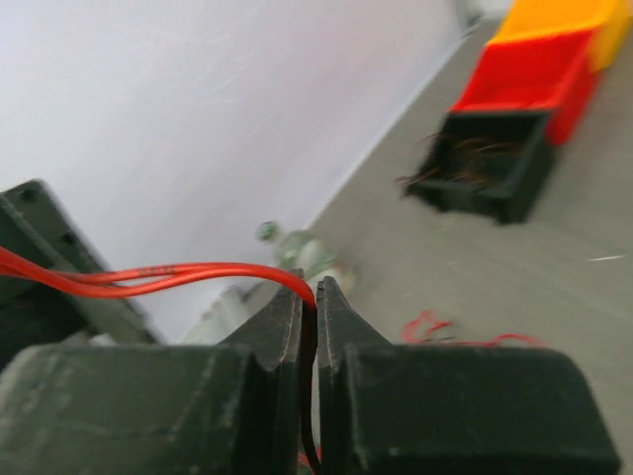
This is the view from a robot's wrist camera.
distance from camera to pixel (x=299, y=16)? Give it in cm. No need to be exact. 63 cm
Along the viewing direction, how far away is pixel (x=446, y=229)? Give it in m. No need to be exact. 0.53 m
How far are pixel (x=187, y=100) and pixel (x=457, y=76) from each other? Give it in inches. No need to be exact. 18 in
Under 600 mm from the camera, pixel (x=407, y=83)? No
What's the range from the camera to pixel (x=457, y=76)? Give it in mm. 673 mm
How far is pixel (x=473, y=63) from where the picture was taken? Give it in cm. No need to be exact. 66 cm
